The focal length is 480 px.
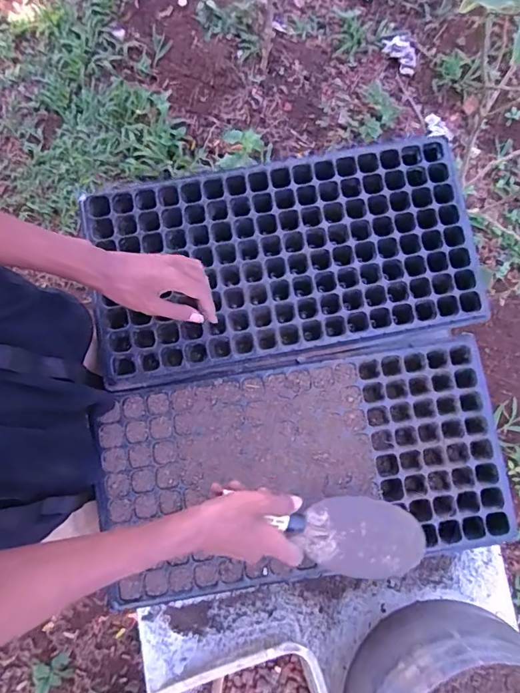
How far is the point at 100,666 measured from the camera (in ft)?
4.08

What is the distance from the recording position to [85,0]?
1.60m

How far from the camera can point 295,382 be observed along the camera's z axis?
640 mm

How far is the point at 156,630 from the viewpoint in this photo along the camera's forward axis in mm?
630

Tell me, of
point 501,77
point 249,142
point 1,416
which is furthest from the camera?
point 501,77

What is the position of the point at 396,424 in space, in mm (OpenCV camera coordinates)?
(183, 105, 642)

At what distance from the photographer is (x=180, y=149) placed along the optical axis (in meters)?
1.47

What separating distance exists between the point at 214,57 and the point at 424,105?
725 mm

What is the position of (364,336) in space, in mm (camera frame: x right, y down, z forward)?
(142, -13, 649)

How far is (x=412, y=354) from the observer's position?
655 mm

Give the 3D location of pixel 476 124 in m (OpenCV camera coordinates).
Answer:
(0.736, -0.755, 1.627)

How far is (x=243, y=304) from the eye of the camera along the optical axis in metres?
0.65

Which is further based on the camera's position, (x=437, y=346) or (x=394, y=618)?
(x=437, y=346)

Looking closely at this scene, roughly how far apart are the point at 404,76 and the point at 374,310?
1.37 meters

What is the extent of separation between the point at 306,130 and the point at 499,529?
49.68 inches

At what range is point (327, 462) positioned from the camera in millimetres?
627

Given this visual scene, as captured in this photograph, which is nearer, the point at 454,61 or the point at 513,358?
the point at 513,358

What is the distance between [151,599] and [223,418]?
240 mm

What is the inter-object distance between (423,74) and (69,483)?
174.7cm

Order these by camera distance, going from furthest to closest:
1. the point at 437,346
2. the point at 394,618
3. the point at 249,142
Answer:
1. the point at 249,142
2. the point at 437,346
3. the point at 394,618

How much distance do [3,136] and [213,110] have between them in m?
0.68

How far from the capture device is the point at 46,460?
0.49 meters

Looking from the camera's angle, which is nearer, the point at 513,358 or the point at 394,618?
the point at 394,618
